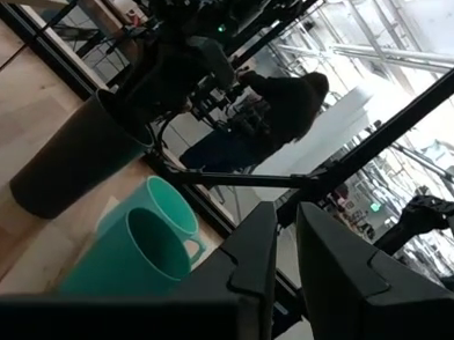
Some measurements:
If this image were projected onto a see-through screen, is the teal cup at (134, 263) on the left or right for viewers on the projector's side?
Left.

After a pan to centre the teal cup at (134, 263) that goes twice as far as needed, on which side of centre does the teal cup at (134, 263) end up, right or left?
Right.

